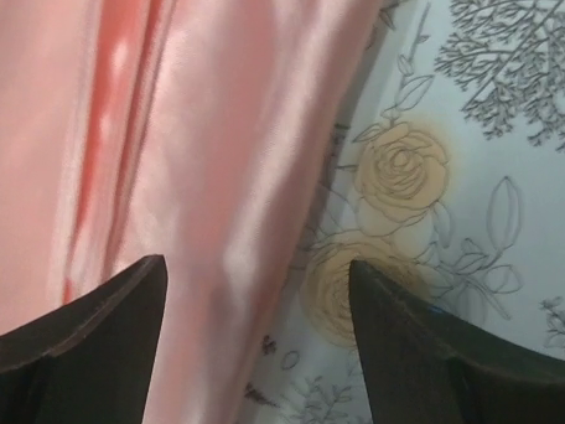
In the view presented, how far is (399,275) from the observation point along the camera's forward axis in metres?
0.150

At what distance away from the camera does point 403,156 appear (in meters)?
0.142

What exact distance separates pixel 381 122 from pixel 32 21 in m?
0.122

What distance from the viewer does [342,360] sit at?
0.163 m

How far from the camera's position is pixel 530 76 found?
0.127m

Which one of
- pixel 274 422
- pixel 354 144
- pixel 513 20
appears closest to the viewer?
pixel 513 20

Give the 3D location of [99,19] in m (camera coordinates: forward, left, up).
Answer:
(0.151, 0.058, 0.061)

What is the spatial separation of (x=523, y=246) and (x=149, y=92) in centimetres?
12.1

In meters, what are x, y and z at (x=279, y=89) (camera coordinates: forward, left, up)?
(0.143, 0.001, 0.036)

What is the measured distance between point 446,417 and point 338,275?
83mm

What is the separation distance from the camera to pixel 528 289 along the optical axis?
0.139 m

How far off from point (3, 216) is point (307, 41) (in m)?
0.135

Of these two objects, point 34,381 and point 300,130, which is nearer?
point 34,381

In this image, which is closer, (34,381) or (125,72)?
(34,381)

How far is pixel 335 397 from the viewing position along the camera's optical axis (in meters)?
0.167

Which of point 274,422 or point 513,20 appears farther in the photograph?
point 274,422

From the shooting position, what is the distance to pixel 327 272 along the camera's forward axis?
0.157 metres

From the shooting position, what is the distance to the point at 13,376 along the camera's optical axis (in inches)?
2.32

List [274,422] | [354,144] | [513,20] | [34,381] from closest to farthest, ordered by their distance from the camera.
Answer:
[34,381]
[513,20]
[354,144]
[274,422]

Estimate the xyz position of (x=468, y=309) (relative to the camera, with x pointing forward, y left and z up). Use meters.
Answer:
(0.146, -0.055, -0.029)

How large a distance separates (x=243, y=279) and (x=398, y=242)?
51 millimetres

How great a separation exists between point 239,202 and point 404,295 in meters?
0.063

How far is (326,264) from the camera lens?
0.157 metres
